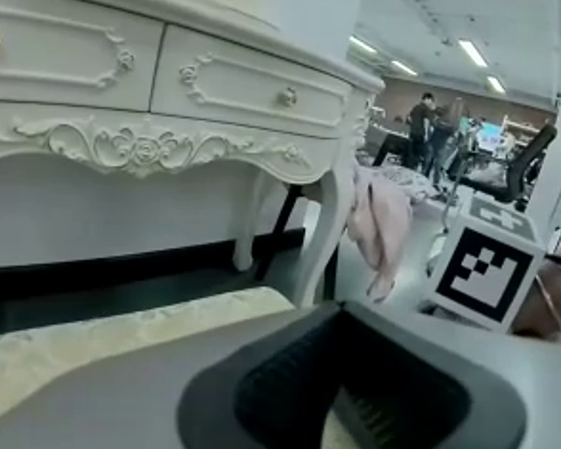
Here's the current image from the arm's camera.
The camera is separated from the surface at (420, 39) by 12.1 feet.
The camera is separated from the surface at (432, 52) by 13.2 feet.
The camera is separated from the surface at (432, 117) by 9.9 feet.
The camera is separated from the surface at (84, 300) by 2.7 feet.
The camera is separated from the surface at (384, 62) by 14.7 feet.
The camera is separated from the surface at (434, 220) by 8.0 feet.
The surface at (235, 344) sits 0.3 feet from the camera.
